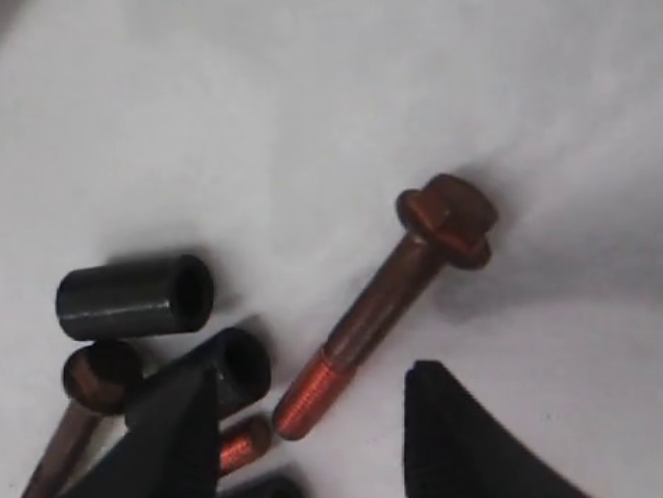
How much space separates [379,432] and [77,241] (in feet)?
0.296

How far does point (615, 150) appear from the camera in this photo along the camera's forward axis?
128 millimetres

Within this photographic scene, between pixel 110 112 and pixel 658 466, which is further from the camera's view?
pixel 110 112

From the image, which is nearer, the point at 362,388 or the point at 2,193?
the point at 362,388

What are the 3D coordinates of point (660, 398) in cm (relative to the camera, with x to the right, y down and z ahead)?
(6.3, 2.8, 13.8)

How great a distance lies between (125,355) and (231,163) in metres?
0.056

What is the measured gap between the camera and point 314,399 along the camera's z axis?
156 mm

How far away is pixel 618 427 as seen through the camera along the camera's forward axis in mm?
143

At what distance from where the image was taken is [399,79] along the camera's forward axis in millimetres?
138

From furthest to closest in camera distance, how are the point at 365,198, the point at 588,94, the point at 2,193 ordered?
the point at 2,193, the point at 365,198, the point at 588,94

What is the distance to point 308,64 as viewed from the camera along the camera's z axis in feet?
0.470

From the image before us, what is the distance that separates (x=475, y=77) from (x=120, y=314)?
93mm

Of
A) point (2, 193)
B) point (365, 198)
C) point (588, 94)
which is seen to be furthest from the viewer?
point (2, 193)

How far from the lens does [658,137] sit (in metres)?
0.125

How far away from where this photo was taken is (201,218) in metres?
0.164

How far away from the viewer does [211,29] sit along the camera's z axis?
14.9 cm

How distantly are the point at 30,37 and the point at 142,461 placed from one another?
12.2cm

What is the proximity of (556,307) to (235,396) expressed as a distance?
0.233 ft

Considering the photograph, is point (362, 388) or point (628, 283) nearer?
point (628, 283)

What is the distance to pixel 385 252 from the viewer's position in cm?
15.0

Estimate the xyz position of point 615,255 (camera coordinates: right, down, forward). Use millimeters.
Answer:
(53, 1, 133)

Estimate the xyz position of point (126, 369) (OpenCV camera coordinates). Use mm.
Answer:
(-50, 30, 171)
